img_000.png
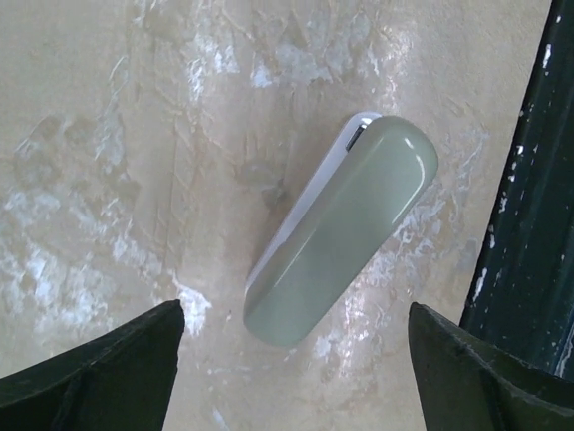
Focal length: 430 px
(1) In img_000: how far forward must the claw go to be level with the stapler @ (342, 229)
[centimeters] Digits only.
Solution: 2.6
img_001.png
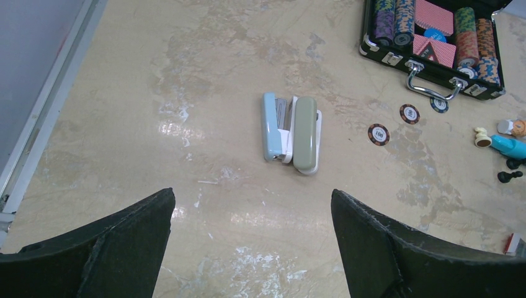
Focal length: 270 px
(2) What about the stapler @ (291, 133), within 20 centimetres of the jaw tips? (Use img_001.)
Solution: No.
